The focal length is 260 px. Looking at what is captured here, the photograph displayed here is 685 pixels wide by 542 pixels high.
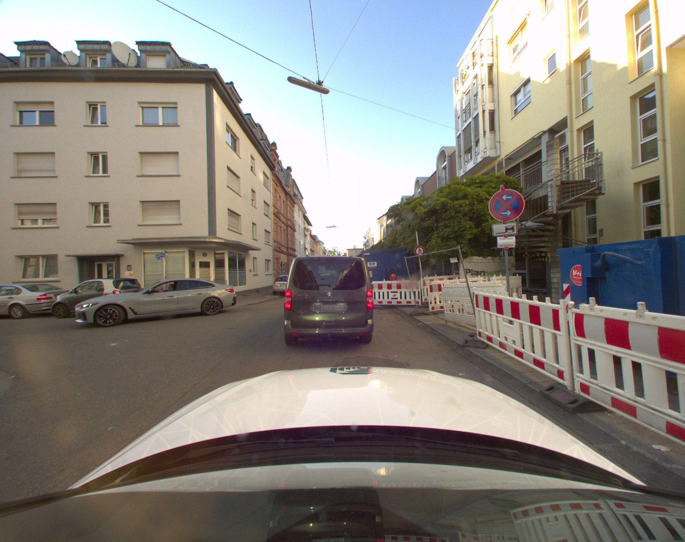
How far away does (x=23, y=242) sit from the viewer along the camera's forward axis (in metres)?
13.9

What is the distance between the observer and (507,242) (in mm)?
11432

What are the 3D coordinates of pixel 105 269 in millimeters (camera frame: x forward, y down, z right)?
(14568, 18, -13771)

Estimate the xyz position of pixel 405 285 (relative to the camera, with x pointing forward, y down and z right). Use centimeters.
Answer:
(1055, 67, 240)

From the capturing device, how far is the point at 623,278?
11.4 feet

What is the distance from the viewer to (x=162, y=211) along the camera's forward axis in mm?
14401

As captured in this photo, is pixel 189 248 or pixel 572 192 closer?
pixel 572 192

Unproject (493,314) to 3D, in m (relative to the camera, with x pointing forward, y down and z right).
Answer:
(4.37, 0.76, 2.49)

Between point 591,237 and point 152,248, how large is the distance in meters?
20.9

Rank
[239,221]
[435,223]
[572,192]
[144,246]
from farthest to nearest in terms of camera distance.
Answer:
1. [239,221]
2. [144,246]
3. [435,223]
4. [572,192]

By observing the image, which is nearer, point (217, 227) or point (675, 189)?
point (675, 189)

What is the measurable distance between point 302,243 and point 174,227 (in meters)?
34.7

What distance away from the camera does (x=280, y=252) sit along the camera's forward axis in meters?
29.2

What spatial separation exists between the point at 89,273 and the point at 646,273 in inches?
833

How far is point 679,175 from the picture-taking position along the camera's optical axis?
757 centimetres

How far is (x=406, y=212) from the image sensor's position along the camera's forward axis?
11200 millimetres

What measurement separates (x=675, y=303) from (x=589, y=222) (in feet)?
33.2

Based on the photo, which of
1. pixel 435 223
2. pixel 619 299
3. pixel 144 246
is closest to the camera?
pixel 619 299

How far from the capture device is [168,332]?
7119 mm

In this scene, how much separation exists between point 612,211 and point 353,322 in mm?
10672

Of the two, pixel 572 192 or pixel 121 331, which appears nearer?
pixel 121 331

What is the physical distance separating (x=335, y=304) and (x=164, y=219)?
14122 mm

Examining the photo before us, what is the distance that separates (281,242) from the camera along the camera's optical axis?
3125 cm
